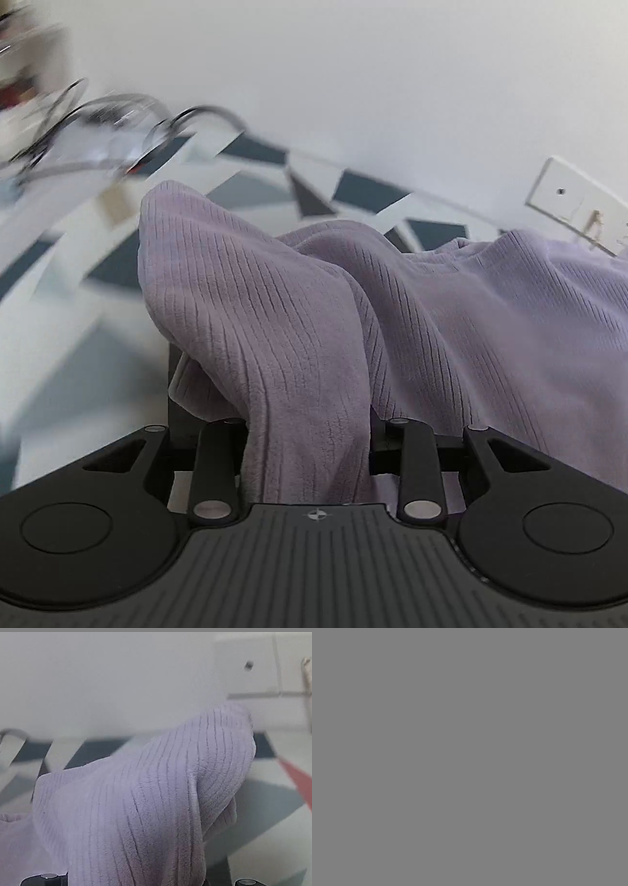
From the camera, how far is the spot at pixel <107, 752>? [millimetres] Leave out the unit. 520
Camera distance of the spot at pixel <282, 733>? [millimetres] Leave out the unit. 438
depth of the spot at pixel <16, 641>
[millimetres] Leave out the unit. 494
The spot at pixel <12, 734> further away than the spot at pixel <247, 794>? yes
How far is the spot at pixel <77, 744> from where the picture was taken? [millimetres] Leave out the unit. 579
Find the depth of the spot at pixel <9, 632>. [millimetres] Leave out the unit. 483
